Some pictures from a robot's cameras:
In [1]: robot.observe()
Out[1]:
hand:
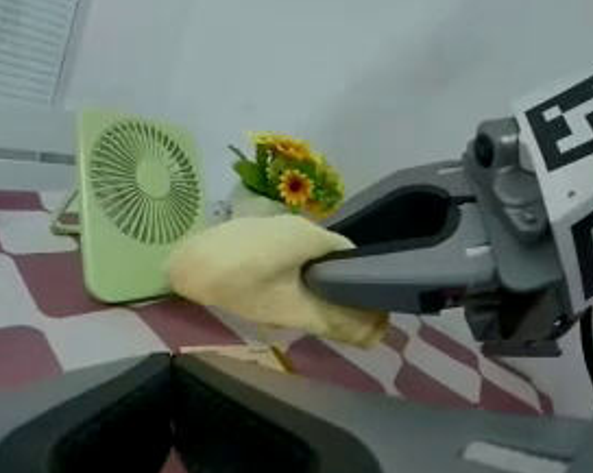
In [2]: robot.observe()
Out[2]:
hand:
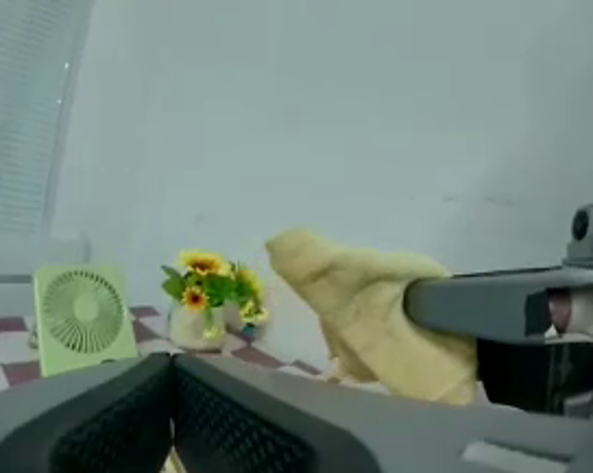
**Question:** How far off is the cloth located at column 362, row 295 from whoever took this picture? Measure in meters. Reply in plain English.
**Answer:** The cloth located at column 362, row 295 lies at roughly 0.207 metres from the camera.

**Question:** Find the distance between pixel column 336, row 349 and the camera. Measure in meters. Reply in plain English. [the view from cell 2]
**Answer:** The camera depth at pixel column 336, row 349 is 0.217 metres.

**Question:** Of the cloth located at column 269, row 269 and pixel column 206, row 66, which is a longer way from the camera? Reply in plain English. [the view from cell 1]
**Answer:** Between the cloth located at column 269, row 269 and pixel column 206, row 66, the one lying at greater depth is pixel column 206, row 66.

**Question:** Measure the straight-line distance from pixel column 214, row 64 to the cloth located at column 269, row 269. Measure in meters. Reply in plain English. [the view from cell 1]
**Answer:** The cloth located at column 269, row 269 lies at a distance from pixel column 214, row 64 of about 0.629 metres.

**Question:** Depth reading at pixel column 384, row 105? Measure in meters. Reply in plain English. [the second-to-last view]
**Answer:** The camera depth at pixel column 384, row 105 is 0.510 metres.

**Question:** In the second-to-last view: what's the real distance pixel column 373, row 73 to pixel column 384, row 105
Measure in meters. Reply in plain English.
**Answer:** The segment joining pixel column 373, row 73 and pixel column 384, row 105 has a length of 0.058 metres.

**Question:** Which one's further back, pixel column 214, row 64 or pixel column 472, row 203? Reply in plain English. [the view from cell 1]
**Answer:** Of pixel column 214, row 64 and pixel column 472, row 203, the camera is farther from pixel column 214, row 64.

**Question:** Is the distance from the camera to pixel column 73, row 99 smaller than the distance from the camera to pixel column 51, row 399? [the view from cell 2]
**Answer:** No.

